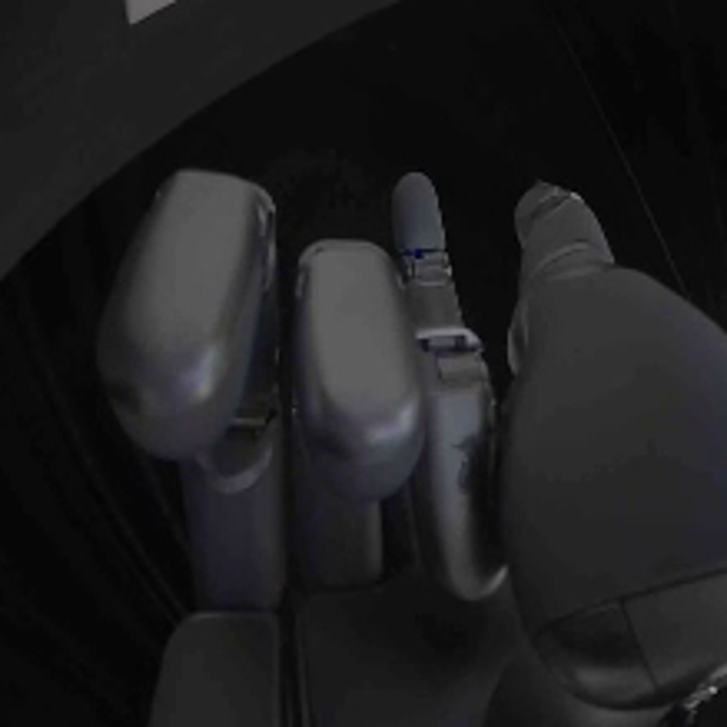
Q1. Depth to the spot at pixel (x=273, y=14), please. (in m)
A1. Approximately 0.300m

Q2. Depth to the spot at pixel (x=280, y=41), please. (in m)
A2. Approximately 0.337m

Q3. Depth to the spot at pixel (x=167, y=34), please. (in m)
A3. Approximately 0.246m

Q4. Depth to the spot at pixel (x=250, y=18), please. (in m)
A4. Approximately 0.287m

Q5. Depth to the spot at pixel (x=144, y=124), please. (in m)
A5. Approximately 0.309m

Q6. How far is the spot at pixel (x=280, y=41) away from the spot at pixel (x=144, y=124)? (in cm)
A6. Approximately 12.1cm

